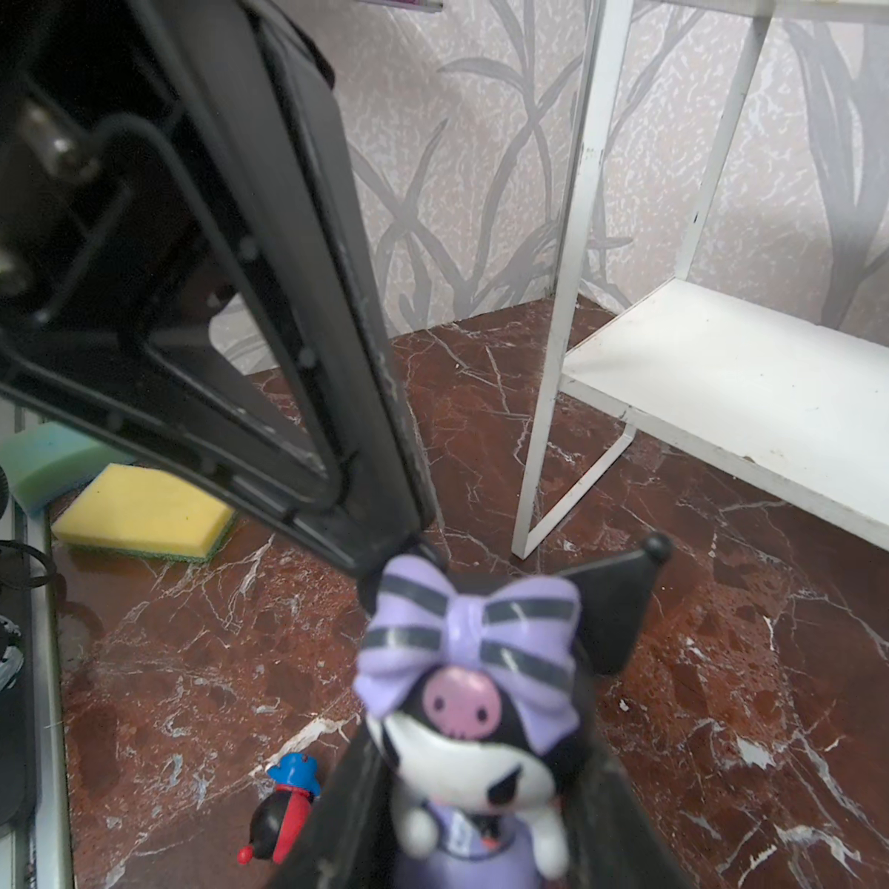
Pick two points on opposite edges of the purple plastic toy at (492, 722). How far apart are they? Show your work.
Physical span ≈ 3.2 cm
Endpoints: (367, 722), (582, 722)
Span in pixels = 582 - 367 = 215 px
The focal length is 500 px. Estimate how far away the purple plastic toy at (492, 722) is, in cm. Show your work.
Depth = focal length * physical span / span in pixels = 500 * 3.2 / 215 = 7.4 cm
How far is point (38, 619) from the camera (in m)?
0.339
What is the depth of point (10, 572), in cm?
35.3
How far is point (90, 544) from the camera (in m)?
0.373
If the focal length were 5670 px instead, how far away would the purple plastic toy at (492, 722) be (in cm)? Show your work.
Depth = focal length * physical span / span in pixels = 5670 * 3.2 / 215 = 84.4 cm
